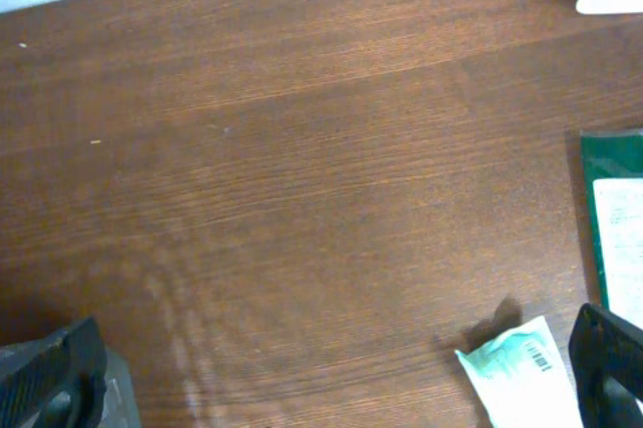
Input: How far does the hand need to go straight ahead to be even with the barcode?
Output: 7.2 in
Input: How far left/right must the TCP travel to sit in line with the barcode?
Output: Right by 6.5 in
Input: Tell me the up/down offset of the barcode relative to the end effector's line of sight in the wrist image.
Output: Down by 7.8 in
